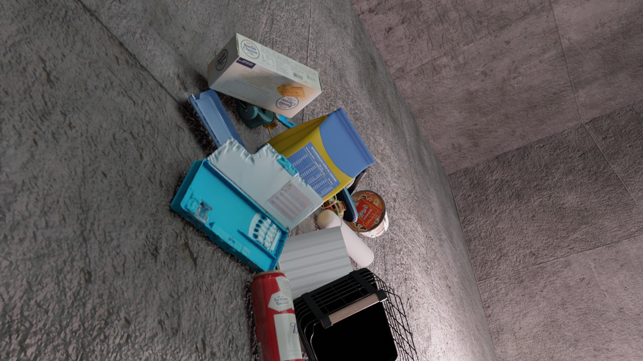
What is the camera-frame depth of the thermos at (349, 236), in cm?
117.0
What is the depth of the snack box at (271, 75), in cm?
91.1
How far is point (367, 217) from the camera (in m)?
1.257
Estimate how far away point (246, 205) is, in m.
0.732
